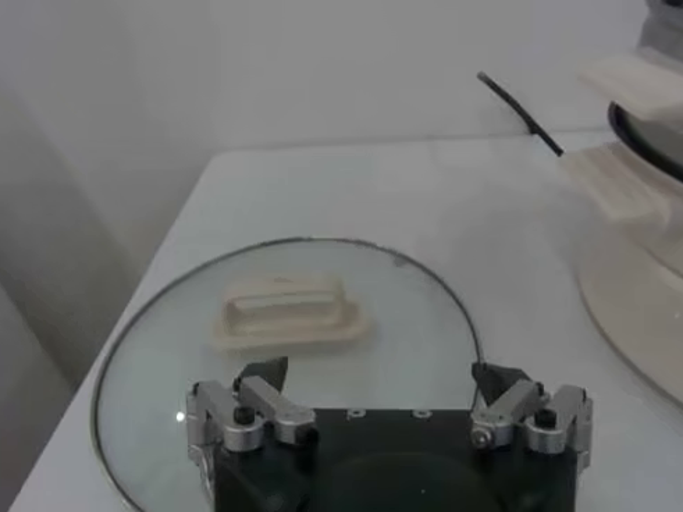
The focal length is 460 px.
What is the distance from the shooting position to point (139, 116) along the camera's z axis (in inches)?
23.98

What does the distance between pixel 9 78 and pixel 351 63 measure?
1.402ft

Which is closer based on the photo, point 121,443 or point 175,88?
point 121,443

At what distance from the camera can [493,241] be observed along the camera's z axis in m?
0.45

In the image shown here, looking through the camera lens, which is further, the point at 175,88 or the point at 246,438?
the point at 175,88

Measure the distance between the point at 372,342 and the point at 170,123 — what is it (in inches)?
17.27

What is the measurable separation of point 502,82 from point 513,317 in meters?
0.36

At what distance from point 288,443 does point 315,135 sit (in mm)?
530

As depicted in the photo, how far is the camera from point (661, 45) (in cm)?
24.5

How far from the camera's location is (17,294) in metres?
0.79

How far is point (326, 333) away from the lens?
1.041 feet

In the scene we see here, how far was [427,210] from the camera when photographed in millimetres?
494

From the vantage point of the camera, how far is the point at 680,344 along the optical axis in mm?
272

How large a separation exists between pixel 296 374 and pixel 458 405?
0.11m

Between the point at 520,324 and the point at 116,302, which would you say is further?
the point at 116,302

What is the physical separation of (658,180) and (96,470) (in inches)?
14.76

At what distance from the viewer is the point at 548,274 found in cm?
40.2

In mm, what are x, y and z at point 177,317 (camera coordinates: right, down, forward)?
(-134, 51, 379)

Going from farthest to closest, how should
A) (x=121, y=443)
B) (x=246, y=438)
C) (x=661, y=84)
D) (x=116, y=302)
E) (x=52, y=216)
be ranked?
1. (x=116, y=302)
2. (x=52, y=216)
3. (x=121, y=443)
4. (x=661, y=84)
5. (x=246, y=438)

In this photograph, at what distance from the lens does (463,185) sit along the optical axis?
530 millimetres

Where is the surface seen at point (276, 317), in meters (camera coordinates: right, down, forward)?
(-0.045, 0.043, 0.319)

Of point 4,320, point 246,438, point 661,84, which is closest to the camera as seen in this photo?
point 246,438

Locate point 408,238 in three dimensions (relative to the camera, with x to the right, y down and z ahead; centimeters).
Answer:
(6.7, -1.7, 45.5)
